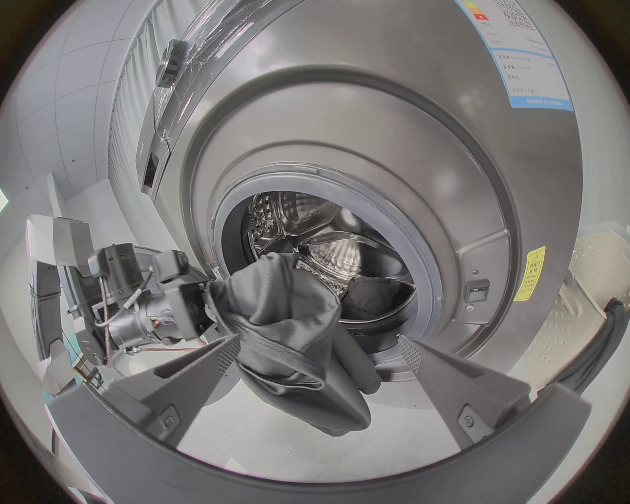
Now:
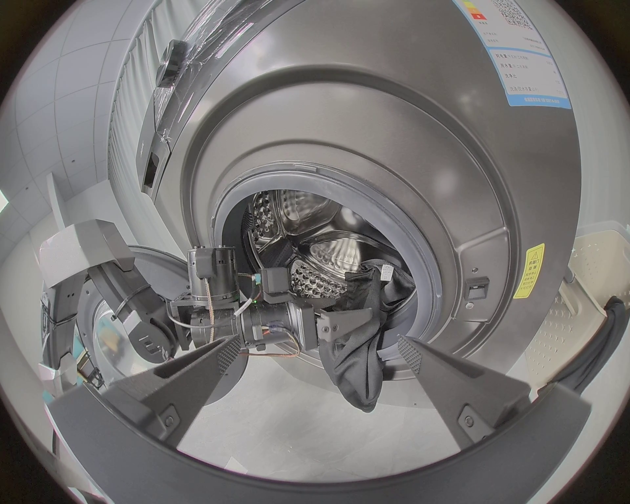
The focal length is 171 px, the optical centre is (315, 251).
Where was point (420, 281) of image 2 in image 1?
[420, 283]
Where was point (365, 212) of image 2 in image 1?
[365, 214]
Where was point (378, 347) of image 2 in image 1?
[378, 350]
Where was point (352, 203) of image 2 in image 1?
[353, 205]
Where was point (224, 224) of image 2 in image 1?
[224, 225]
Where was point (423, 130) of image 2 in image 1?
[424, 131]
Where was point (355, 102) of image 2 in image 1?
[356, 103]
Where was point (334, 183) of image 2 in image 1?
[335, 184]
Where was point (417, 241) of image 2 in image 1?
[418, 244]
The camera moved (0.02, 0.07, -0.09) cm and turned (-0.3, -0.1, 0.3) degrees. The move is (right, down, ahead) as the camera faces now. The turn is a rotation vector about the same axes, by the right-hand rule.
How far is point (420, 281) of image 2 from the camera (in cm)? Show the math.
In image 1: (420, 283)
Lens distortion: too large to triangulate
Depth by eye ≈ 13.4 cm
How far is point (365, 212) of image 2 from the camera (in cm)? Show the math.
In image 1: (365, 214)
Lens distortion: small
Corrected for the turn = (365, 214) rotated by (0.3, 0.1, -0.3) degrees = (365, 213)
Shift in y = 213 − 212 = 1 px, too small to triangulate
Depth by eye ≈ 12.3 cm
